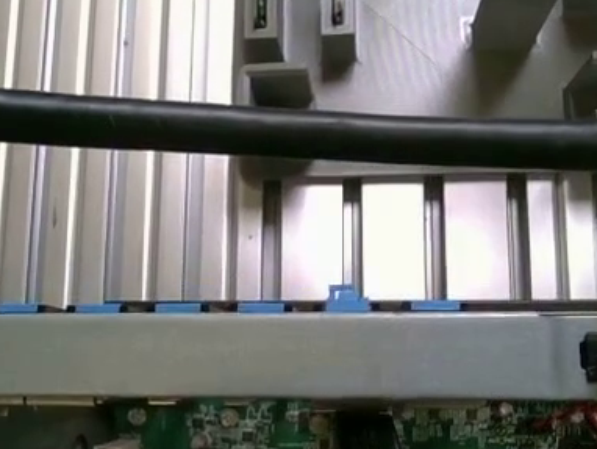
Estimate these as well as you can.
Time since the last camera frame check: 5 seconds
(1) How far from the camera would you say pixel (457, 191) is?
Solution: Around 297mm.
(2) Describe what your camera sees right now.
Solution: The view shows grey metal surfaces with ridges and raised parts in the upper half, crossed by a thick black bar or cable. Below that, a row of blue pieces sits along a plain grey metal bar. A green circuit board with small components is visible along the bottom.
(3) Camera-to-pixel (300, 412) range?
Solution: Around 264mm.
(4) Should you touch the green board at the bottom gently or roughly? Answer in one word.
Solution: Gently
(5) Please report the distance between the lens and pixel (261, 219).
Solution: Around 304mm.
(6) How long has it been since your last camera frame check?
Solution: 5 seconds
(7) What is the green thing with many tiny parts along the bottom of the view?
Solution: It is a circuit board.
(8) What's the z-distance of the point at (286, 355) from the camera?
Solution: Around 119mm.
